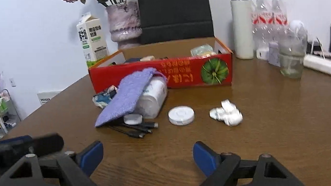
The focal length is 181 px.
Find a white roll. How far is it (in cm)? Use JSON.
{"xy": [153, 99], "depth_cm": 27.2}
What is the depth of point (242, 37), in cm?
46.2
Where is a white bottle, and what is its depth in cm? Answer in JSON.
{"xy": [241, 24], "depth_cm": 44.5}
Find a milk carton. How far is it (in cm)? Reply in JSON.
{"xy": [91, 38], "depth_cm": 57.8}
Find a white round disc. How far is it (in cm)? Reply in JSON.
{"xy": [181, 116], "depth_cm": 26.1}
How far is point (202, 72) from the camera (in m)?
0.34
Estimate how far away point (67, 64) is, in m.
0.92
